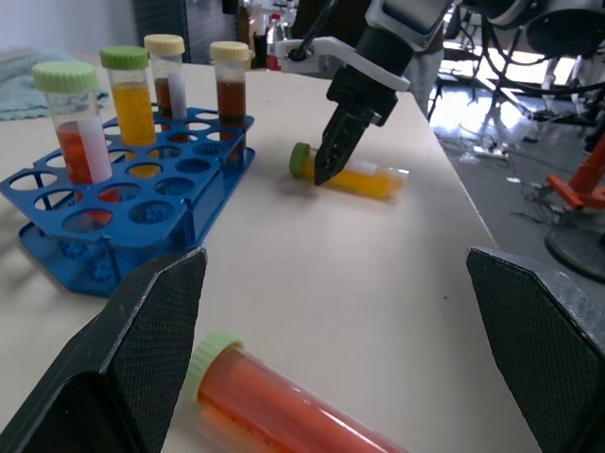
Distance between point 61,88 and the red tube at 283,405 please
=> distance from point 61,88 to the red tube at 283,405 is roughly 8.5in
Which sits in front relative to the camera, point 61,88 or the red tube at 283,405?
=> Comparing point 61,88 and the red tube at 283,405, the smaller distance from the camera belongs to the red tube at 283,405.
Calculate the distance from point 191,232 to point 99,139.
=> The actual distance between point 191,232 and point 99,139 is close to 3.4in.
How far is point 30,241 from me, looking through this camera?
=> From the lens, point 30,241 is about 10.3in away.
